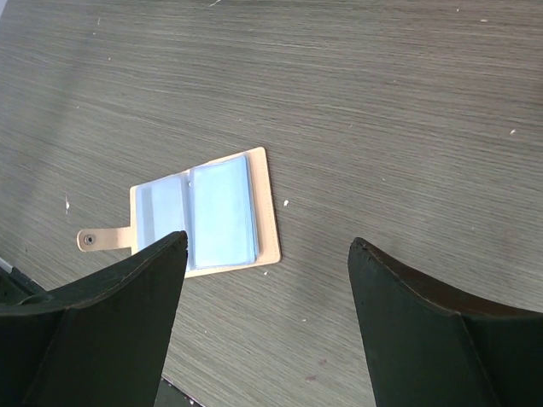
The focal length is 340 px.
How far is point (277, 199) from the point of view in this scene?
11.44 inches

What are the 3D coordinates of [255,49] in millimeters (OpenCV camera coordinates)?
(-16, -151, 327)

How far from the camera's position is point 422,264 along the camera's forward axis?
0.780 ft

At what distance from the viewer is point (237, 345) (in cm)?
28.2

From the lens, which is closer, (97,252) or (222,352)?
(222,352)

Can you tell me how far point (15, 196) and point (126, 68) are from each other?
9.02 inches

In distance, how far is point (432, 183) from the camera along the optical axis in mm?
244

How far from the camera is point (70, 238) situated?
0.384 metres

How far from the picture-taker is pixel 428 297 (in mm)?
80

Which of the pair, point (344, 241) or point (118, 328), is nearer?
point (118, 328)

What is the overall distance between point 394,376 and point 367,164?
194mm

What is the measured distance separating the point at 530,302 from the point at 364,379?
120 mm

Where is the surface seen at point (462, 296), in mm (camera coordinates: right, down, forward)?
(47, 23, 82)

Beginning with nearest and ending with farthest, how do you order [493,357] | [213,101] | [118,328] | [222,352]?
[493,357] < [118,328] < [222,352] < [213,101]

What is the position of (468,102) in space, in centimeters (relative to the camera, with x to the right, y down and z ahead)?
(14.5, -7.4, 24.3)

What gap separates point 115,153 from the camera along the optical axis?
378 mm

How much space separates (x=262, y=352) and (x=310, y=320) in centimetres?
5.0

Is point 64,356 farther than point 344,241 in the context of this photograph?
No

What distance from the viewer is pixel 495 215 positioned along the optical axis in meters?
0.225

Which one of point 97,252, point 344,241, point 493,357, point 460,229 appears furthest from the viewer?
point 97,252

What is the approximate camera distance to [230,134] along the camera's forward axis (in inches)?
12.66

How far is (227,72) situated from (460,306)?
0.317 m

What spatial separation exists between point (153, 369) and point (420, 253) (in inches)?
7.71
